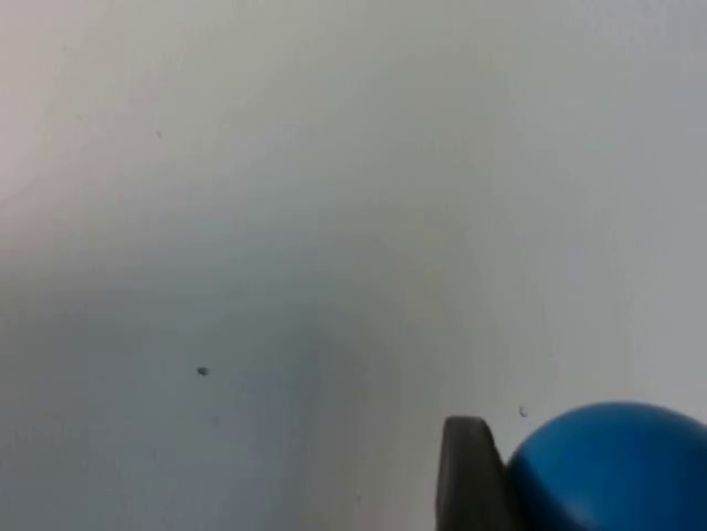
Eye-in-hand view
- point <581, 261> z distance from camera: 11 inches
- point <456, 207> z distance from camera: 12 inches
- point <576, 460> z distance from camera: 4 inches
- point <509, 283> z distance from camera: 12 inches
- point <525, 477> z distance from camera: 4 inches
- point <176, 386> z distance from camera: 12 inches
